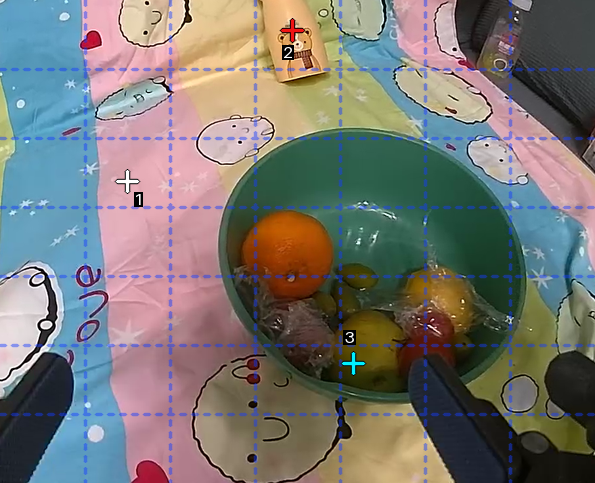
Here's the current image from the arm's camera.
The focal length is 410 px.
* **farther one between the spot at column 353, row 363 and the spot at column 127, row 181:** The spot at column 127, row 181
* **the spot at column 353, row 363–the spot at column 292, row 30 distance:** 15.5 inches
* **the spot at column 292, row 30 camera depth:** 17.5 inches
